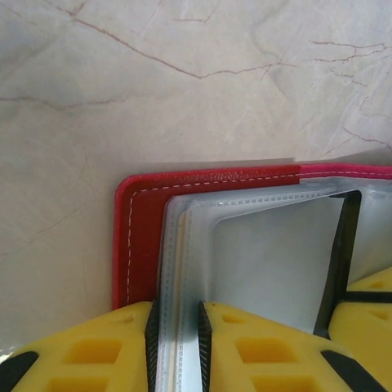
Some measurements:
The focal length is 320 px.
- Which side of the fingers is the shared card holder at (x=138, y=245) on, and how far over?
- left by 0.01 m
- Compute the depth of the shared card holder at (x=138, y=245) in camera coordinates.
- roughly 0.08 m
